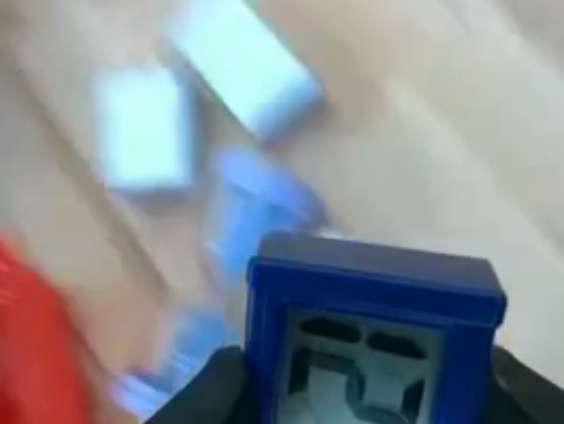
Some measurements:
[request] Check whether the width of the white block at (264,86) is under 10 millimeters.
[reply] no
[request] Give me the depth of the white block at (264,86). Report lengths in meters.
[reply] approx. 0.277 meters
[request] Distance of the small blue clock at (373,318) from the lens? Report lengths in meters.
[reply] approx. 0.087 meters
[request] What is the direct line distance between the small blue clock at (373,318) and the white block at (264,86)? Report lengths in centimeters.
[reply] approx. 20.6 centimeters
